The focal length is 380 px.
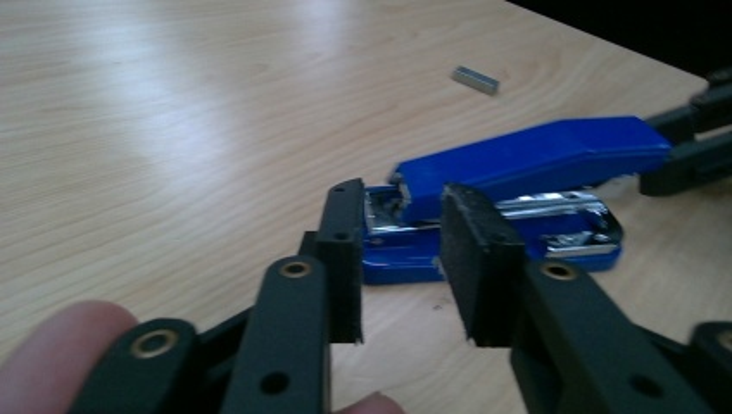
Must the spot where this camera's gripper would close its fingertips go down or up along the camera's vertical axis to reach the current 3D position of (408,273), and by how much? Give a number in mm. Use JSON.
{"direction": "down", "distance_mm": 26}

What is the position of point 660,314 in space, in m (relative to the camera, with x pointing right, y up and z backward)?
(0.132, -0.048, -0.166)

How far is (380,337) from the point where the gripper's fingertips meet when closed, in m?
0.056

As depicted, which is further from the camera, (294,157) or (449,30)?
(449,30)

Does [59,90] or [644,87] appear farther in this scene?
[644,87]

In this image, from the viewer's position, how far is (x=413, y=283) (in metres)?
0.161

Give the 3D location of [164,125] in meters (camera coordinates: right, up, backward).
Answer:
(-0.117, 0.048, -0.216)

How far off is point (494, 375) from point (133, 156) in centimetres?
19.8

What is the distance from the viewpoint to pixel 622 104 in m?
0.312

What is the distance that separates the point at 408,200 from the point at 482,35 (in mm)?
311

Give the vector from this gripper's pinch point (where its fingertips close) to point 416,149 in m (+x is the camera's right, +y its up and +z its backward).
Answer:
(0.021, 0.038, -0.120)

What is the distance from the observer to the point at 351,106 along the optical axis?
0.843 feet

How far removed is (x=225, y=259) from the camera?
157mm

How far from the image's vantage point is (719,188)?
240mm

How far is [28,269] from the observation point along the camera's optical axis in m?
0.141

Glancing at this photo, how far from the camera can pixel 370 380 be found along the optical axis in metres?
0.130

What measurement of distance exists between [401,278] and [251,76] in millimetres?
192

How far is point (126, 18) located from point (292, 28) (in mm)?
136

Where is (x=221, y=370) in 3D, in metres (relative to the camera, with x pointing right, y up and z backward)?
(-0.026, -0.029, -0.066)

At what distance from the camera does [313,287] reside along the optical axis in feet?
0.222

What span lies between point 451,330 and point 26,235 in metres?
0.177

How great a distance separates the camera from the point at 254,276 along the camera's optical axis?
0.153 metres

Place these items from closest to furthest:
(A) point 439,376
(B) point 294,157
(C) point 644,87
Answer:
1. (A) point 439,376
2. (B) point 294,157
3. (C) point 644,87

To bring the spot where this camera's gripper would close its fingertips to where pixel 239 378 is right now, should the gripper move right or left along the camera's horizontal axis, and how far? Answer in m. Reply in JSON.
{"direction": "left", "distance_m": 0.027}

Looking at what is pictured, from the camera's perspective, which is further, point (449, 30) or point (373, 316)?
point (449, 30)

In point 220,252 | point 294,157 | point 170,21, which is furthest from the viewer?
point 170,21

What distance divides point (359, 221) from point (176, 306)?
9.3 centimetres
